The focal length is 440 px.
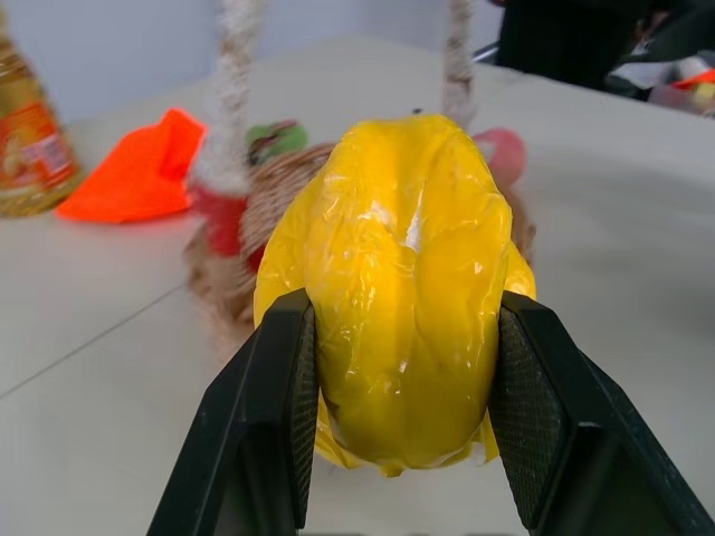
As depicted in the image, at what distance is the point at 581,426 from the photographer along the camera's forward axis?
0.06 metres

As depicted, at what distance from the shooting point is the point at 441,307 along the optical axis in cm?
8.0

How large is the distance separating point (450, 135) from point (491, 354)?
0.171ft

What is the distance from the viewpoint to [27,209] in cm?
42.5

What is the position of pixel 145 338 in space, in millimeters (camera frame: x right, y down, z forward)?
(-150, 50, 312)

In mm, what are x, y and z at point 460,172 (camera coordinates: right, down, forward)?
(22, -21, 95)

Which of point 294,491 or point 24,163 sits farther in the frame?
point 24,163

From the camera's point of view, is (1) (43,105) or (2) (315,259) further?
(1) (43,105)

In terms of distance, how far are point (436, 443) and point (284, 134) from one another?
0.47 metres

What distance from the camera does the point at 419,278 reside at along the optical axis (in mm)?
84

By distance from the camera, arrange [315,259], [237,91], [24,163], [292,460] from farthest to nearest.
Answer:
[24,163]
[237,91]
[315,259]
[292,460]

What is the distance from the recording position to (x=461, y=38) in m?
0.24

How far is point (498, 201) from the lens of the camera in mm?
91

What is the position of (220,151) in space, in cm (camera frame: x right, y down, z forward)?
(-4.8, -4.1, 15.4)

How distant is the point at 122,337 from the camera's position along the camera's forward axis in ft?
1.03

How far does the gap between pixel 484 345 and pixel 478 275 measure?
13 mm

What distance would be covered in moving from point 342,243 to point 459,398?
36 mm

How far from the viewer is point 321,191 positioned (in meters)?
0.10

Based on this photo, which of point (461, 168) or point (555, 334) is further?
point (461, 168)

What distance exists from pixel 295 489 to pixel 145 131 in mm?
479

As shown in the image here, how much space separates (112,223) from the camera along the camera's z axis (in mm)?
421

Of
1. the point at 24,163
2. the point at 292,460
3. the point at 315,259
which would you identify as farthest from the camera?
the point at 24,163
